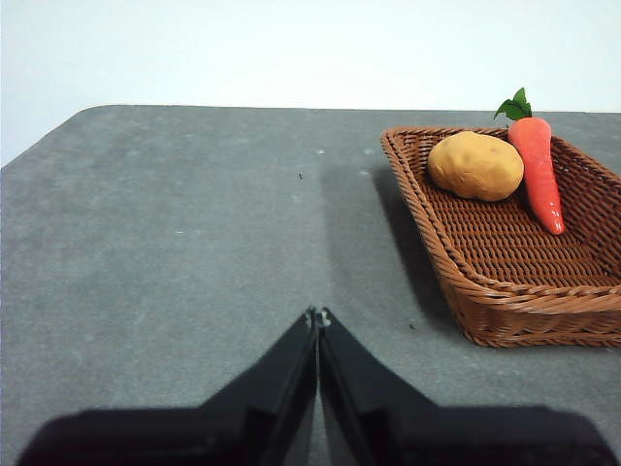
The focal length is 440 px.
- Say the depth of the point at <390, 270>. (in mm)
= 356
- So which is further, the point at <481, 35> or the point at <160, 353>?
= point at <481, 35>
- What's the range from the camera to the point at <48, 417> in mm?
= 232
- i need the depth for the point at <15, 53>
(in mm)
= 653
- How far away from the viewer does the point at <48, 23> sit in mm?
= 639
- Please report the distance between the lens and the point at <76, 95>. (in mm)
= 692
